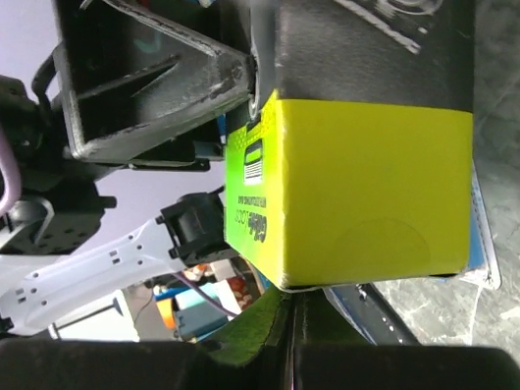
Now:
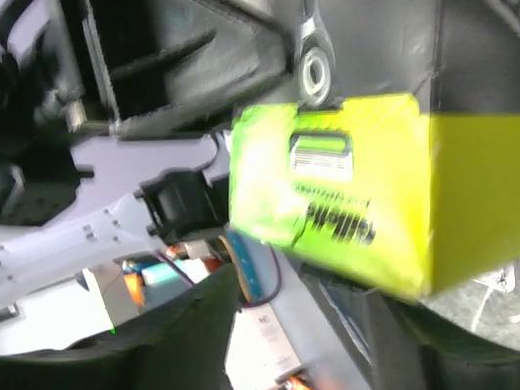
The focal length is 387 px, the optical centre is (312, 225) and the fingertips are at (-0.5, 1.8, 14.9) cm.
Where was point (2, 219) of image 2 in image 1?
[33, 249]
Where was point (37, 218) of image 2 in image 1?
[66, 247]
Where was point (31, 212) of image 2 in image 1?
[60, 242]
